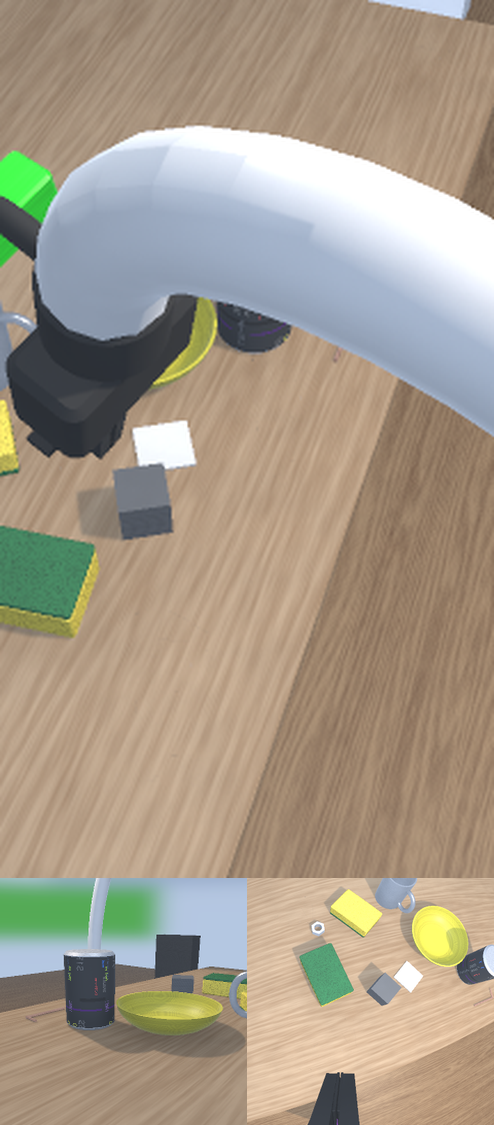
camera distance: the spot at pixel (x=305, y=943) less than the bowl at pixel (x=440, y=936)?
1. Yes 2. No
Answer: 1. Yes
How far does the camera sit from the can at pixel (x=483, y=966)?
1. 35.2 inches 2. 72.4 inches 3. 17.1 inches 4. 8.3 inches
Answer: 3. 17.1 inches
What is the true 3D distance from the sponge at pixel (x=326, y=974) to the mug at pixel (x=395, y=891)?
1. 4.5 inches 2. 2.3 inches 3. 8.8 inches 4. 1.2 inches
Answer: 3. 8.8 inches
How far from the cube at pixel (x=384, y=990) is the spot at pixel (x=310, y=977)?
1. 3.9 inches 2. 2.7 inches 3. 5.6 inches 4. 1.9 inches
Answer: 3. 5.6 inches
